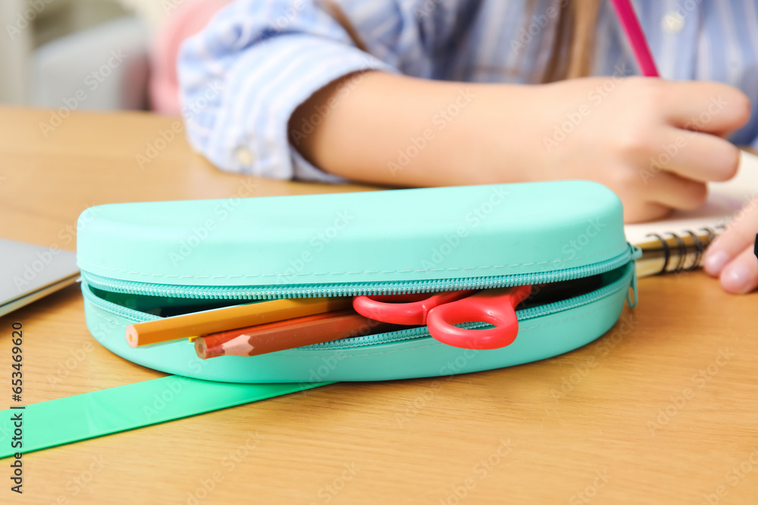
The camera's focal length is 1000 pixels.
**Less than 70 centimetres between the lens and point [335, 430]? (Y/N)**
Y

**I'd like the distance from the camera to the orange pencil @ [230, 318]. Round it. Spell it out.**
Thirty-three centimetres

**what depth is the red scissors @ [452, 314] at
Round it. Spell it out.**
Thirty-four centimetres

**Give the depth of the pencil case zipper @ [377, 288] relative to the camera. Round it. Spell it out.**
Thirty-four centimetres

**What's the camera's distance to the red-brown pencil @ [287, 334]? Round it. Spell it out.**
Thirty-four centimetres

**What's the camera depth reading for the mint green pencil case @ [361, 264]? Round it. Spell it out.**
Thirty-four centimetres

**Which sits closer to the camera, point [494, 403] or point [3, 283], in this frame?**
Point [494, 403]

